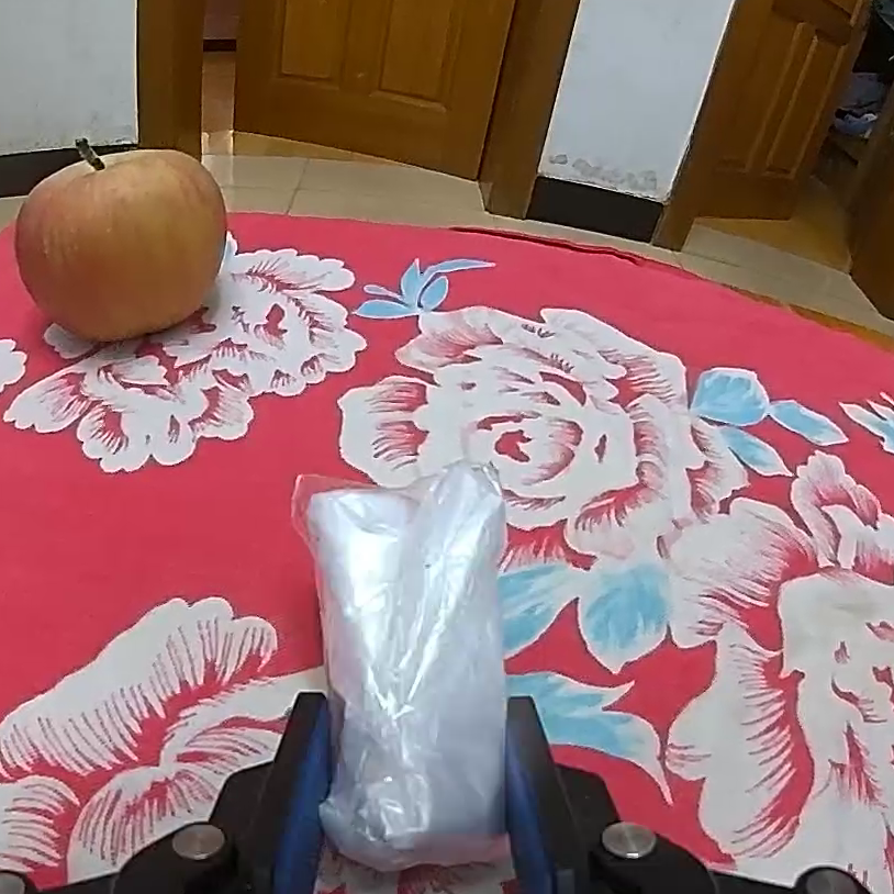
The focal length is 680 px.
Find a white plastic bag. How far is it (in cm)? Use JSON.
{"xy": [404, 560], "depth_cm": 11.5}
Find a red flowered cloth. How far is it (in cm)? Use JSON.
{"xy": [25, 614], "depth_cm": 14.0}
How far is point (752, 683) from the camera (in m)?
0.16
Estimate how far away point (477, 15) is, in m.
1.31
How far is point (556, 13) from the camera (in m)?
1.14
